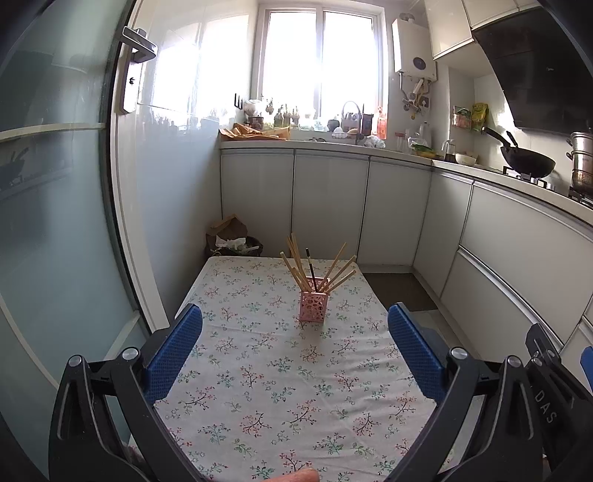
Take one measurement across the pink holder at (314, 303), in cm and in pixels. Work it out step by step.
Physical size ≈ 6.9 cm
Edges: (300, 298), (327, 301)
Apparent size = √((327 - 300)² + (301 - 298)²) = 27 px
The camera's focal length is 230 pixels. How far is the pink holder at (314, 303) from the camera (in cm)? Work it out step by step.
Depth = focal length × physical size / apparent size = 230 × 6.9 / 27 = 58.8 cm
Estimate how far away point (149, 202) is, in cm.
55.6
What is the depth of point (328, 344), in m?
0.516
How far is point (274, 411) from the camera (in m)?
0.340
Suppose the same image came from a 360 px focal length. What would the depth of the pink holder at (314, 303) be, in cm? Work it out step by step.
Depth = focal length × physical size / apparent size = 360 × 6.9 / 27 = 92.0 cm
